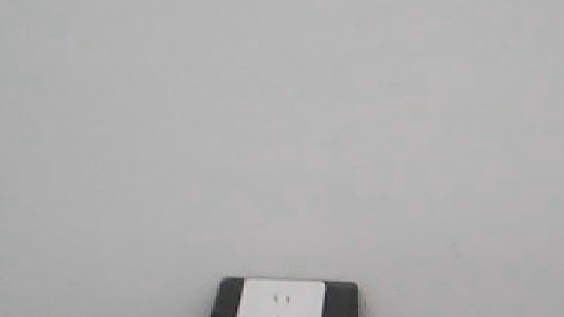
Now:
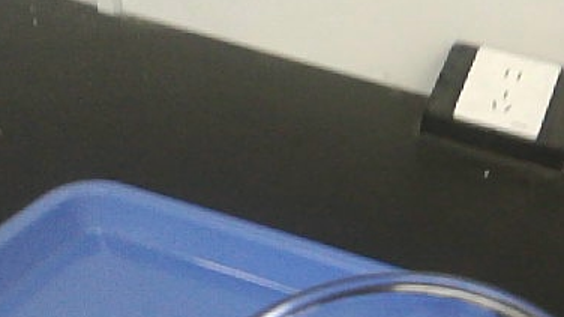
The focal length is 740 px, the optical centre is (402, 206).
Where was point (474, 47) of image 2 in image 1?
[240, 281]
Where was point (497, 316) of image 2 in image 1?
moved
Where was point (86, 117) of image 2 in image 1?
out of view
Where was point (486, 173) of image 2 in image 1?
out of view
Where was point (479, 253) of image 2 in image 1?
out of view
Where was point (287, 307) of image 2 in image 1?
out of view
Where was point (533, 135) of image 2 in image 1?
out of view
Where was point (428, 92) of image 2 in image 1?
out of view
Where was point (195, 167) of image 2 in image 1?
out of view
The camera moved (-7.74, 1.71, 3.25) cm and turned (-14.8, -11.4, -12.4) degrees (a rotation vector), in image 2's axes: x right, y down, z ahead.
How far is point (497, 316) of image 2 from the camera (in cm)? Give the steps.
In image 1: it moved, so can't triangulate
Estimated depth ≈ 10.5 cm
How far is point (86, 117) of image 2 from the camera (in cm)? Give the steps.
In image 1: out of view, so can't triangulate
Estimated depth ≈ 69.4 cm
